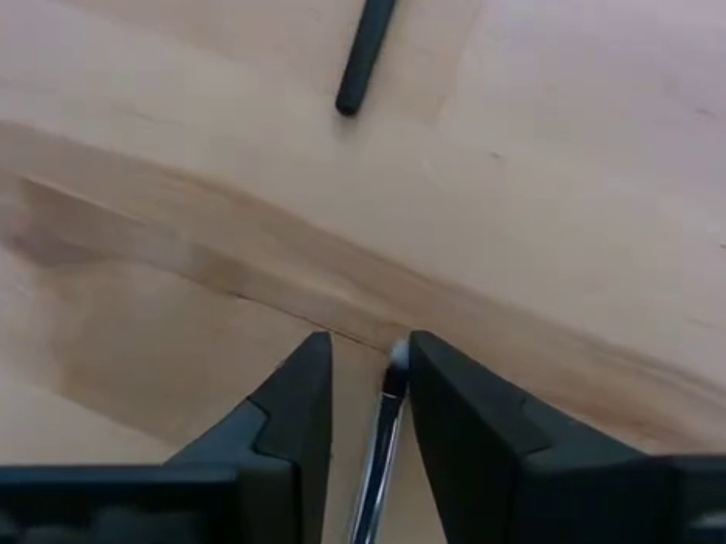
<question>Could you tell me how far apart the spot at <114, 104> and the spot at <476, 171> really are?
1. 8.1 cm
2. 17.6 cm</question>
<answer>1</answer>
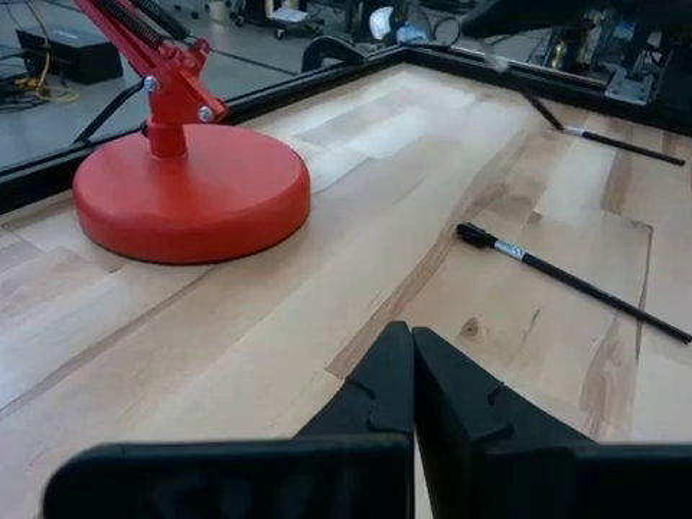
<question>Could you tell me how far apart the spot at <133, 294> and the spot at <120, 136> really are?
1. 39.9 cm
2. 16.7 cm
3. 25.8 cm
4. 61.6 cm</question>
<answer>2</answer>
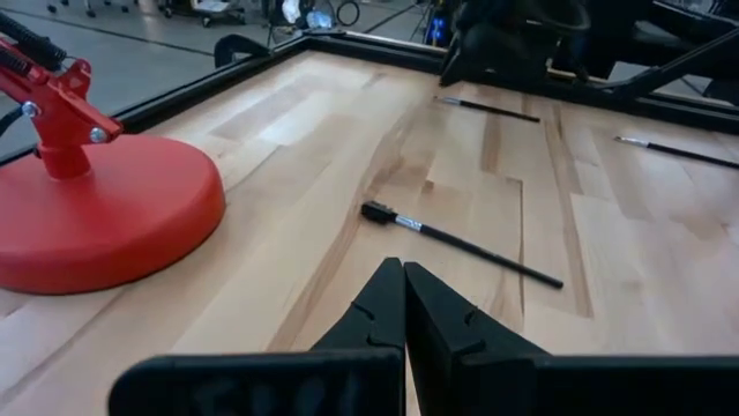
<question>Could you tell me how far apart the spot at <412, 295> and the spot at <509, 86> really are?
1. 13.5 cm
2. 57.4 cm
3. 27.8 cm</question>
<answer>2</answer>
